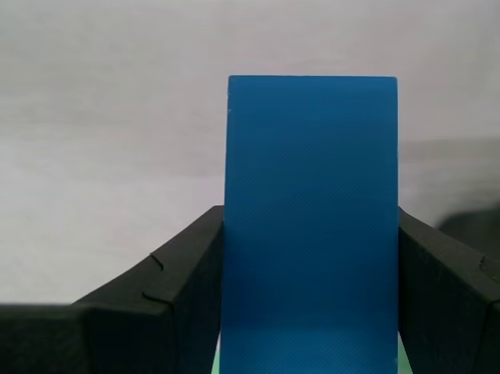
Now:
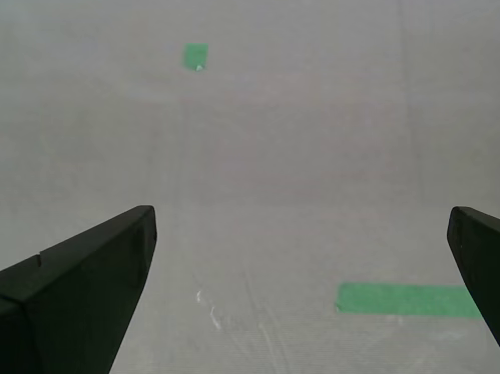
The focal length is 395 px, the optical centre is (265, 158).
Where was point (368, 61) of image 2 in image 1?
[181, 62]
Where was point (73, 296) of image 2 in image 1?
on the gripper
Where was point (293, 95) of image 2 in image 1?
[84, 120]
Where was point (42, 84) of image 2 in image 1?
out of view
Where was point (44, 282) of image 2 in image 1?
on the gripper
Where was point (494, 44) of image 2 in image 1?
[348, 22]
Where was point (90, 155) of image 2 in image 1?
out of view
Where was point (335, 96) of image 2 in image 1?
[137, 117]
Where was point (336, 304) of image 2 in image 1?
out of view
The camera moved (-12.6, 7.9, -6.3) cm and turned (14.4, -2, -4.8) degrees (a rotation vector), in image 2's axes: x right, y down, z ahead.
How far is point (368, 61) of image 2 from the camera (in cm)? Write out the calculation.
Match in image 1: (181, 62)
Lens distortion: small
With the camera's turn undone = (181, 62) rotated by (-14.4, 2, 4.8) degrees = (202, 157)
Parallax in x = 202 - 368 = -166 px
Pixels from centre = 202 - 265 = -63 px
Depth = (focal length * move right - pixels from centre * move ahead) / parallax = (395 * (-12.6) - (-63) * (-6.3)) / (-166) = (-4977 - 396.9) / (-166) = -5373.9 / (-166) = 32.4 cm
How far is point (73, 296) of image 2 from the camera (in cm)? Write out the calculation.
Match in image 1: it moves with the camera, so can't triangulate
Estimated depth: about 6.8 cm
